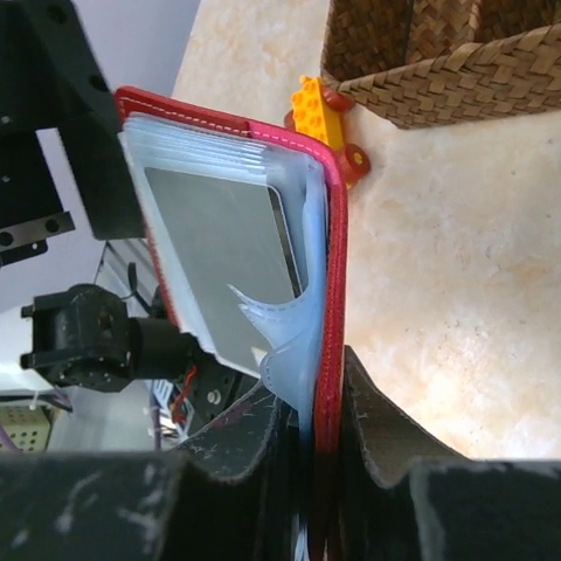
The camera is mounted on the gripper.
How far does the arm still need to advance before the fingertips are even with the orange-yellow toy block near (x=319, y=111), in cm?

Looks like 27.4 cm.

How far must I translate sideways so my jaws align with the orange-yellow toy block near (x=319, y=111), in cm?

Should be 0.6 cm left.

